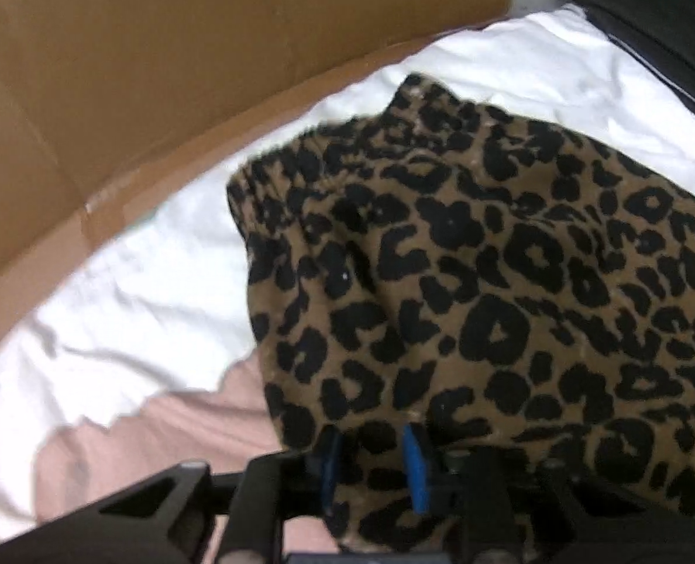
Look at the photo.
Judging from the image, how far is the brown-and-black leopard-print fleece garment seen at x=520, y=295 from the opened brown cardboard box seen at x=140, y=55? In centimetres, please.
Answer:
30.3 cm
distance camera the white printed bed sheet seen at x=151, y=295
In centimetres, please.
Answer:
22.9 cm
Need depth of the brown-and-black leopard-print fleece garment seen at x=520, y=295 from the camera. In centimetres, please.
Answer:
16.8 cm
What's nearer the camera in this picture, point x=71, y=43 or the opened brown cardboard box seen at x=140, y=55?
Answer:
point x=71, y=43
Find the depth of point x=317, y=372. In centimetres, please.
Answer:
15.9 cm
